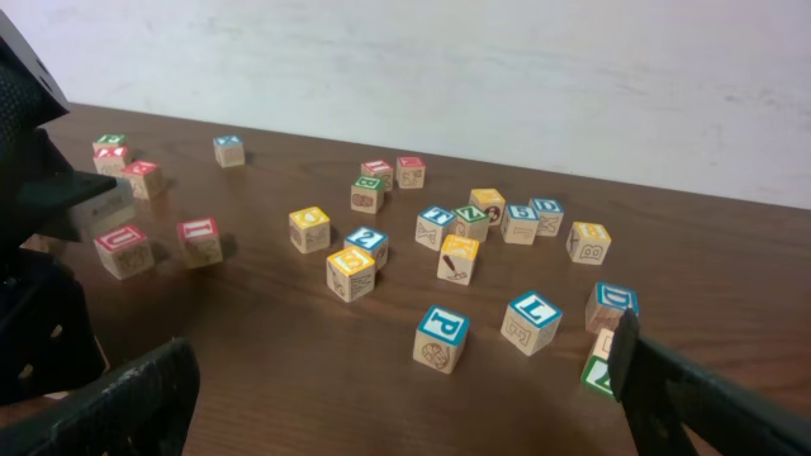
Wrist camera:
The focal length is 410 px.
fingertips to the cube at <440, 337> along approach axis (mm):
151
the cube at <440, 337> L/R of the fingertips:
right
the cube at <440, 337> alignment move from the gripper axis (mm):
right: 25, then down: 113
